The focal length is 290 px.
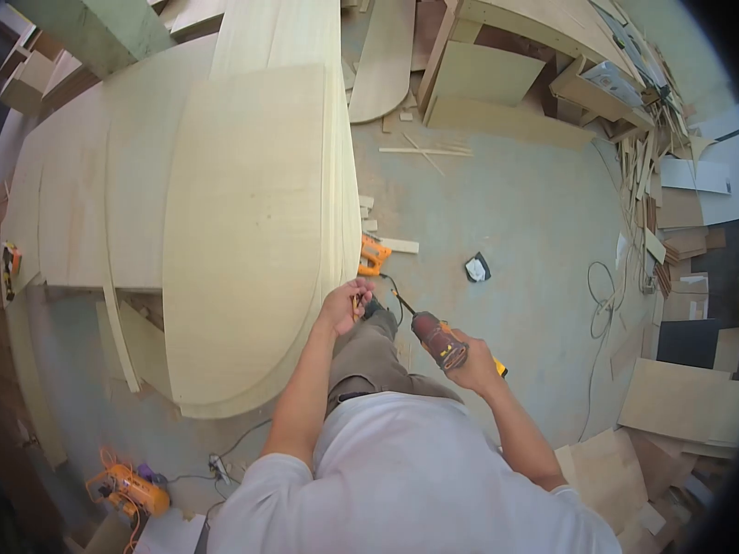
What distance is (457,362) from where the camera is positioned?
42.6 centimetres

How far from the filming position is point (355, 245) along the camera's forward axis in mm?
831

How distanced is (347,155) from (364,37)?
1292 mm

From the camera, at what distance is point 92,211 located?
802 mm

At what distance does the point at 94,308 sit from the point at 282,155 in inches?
68.31

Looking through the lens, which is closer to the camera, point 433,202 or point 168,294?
point 168,294

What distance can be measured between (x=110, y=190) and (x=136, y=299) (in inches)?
29.40

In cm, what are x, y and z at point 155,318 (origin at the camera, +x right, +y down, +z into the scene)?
(-117.7, 24.0, 123.6)

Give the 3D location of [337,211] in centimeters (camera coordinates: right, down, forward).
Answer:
(-9.2, -19.0, 81.2)

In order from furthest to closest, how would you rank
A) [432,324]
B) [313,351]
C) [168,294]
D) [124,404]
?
1. [124,404]
2. [168,294]
3. [313,351]
4. [432,324]

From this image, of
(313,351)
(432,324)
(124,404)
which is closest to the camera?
(432,324)

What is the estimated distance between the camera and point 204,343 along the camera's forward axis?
2.480 ft

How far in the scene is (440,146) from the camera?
141.2 cm

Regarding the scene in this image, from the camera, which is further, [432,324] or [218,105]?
[218,105]

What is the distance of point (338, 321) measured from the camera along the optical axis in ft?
1.873

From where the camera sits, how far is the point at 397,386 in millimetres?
567

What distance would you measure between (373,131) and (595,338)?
6.694ft

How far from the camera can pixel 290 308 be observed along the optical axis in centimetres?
77.8

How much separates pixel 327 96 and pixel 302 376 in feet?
2.802

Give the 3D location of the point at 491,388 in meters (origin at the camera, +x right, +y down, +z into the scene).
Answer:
(0.208, 0.185, 0.420)

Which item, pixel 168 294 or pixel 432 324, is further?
pixel 168 294

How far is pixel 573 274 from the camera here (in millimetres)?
1541

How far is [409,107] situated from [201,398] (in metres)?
1.676
